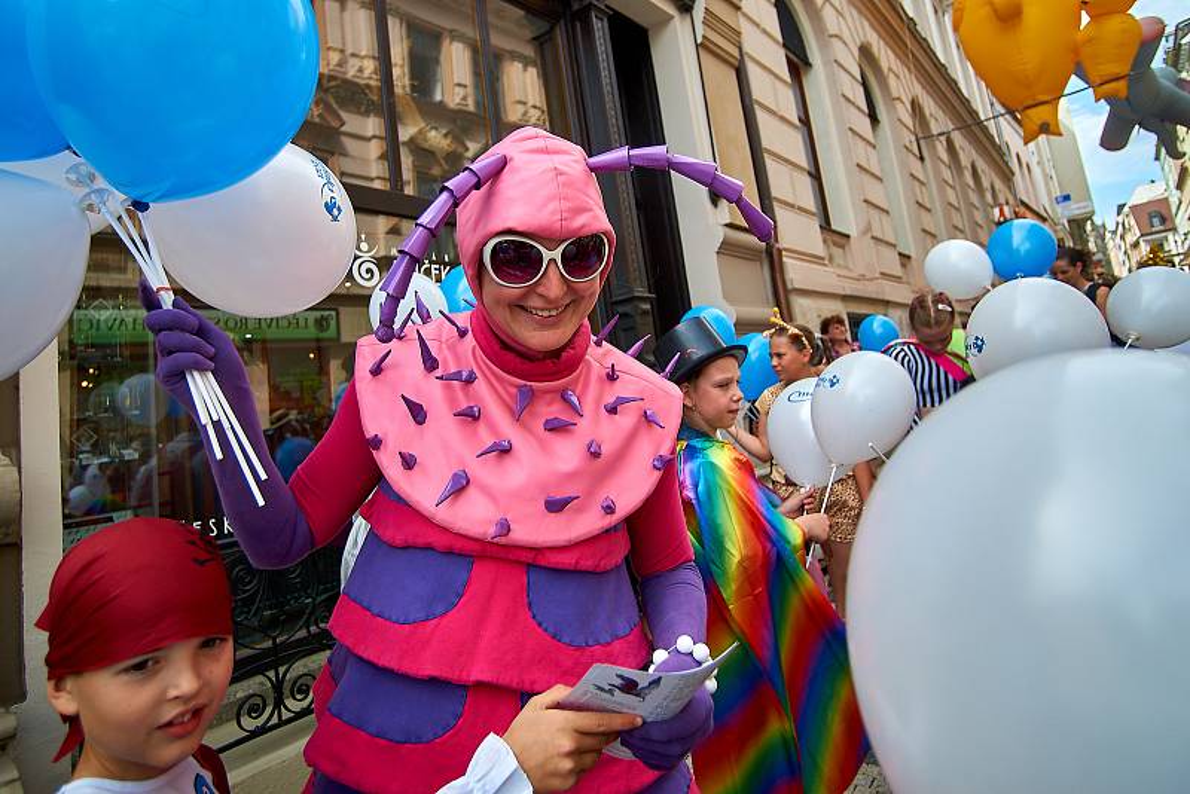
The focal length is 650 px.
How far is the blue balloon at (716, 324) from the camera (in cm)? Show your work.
Opposite edges: (684, 314), (737, 340)
Physical size ≈ 33.1 cm
Size in the image = √((737 - 684)² + (340 - 314)²) = 59 px
Depth = focal length × physical size / size in the image = 650 × 33.1 / 59 = 364.7 cm
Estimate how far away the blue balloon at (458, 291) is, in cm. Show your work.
Opposite edges: (450, 268), (467, 311)
Physical size ≈ 19.2 cm
Size in the image = √((467 - 450)² + (311 - 268)²) = 46 px
Depth = focal length × physical size / size in the image = 650 × 19.2 / 46 = 271.3 cm
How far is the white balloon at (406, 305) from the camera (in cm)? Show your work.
Opposite edges: (367, 311), (442, 291)
Physical size ≈ 31.0 cm
Size in the image = √((442 - 367)² + (311 - 291)²) = 78 px
Depth = focal length × physical size / size in the image = 650 × 31.0 / 78 = 258.3 cm
